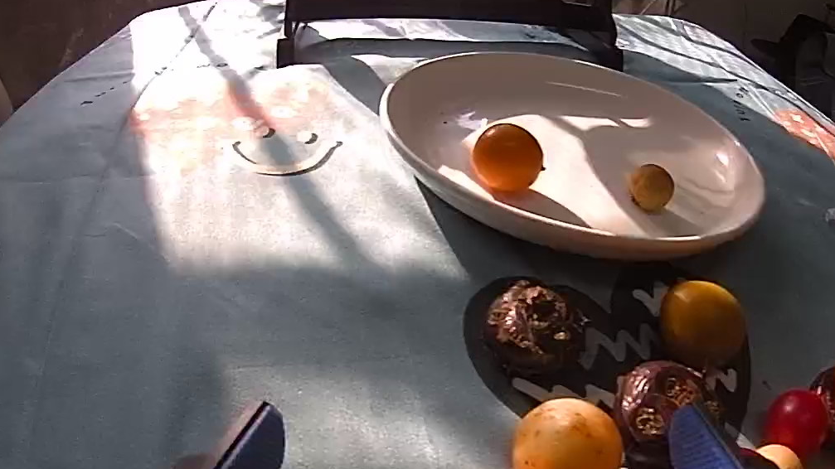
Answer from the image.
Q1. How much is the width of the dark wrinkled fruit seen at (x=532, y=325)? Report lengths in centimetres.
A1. around 4.0 cm

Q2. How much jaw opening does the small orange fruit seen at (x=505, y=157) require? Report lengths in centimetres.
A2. around 3.9 cm

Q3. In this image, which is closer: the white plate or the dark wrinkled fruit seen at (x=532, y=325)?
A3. the dark wrinkled fruit

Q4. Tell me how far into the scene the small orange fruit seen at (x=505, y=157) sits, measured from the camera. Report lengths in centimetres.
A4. around 27.4 cm

